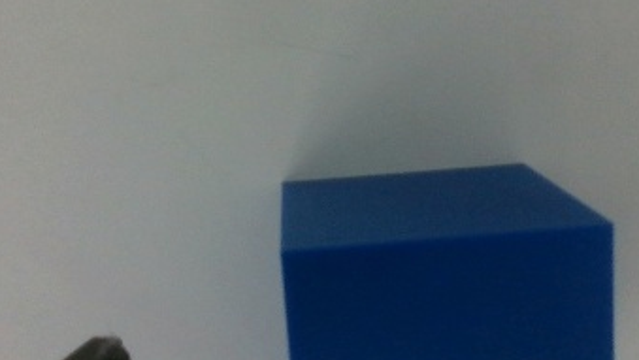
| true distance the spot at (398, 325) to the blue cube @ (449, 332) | 0.8 centimetres |
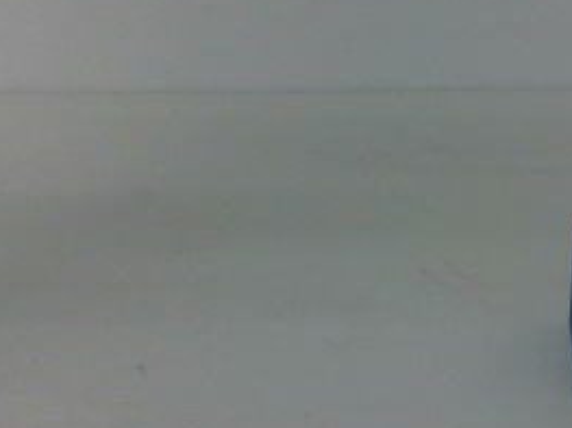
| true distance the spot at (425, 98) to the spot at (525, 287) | 21.5 centimetres |
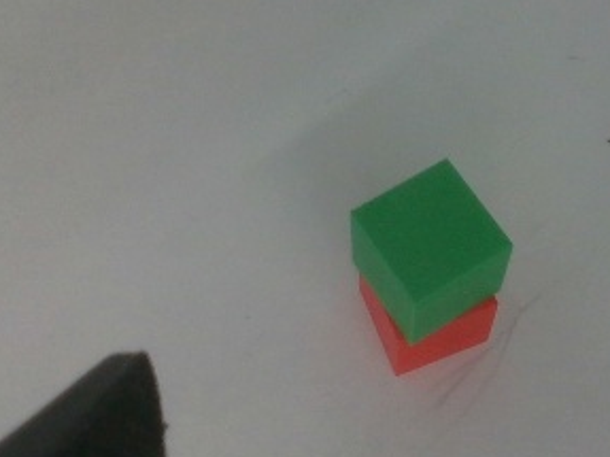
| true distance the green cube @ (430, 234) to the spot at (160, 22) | 28.6 centimetres |
